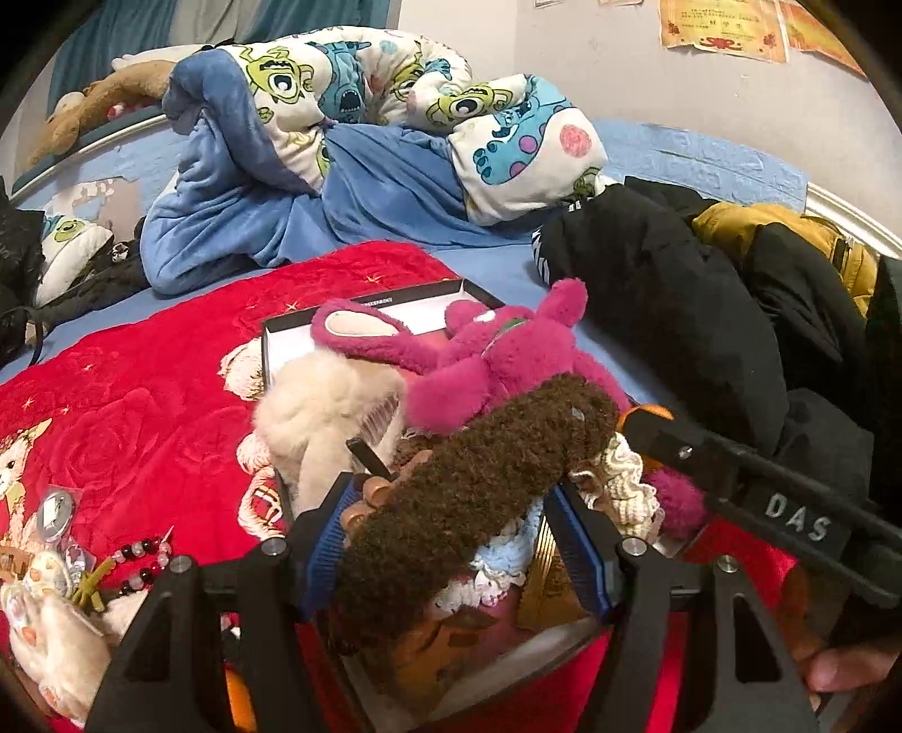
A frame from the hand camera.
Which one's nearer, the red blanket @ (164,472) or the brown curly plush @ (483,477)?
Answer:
The brown curly plush
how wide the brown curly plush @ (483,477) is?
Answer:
2.8 centimetres
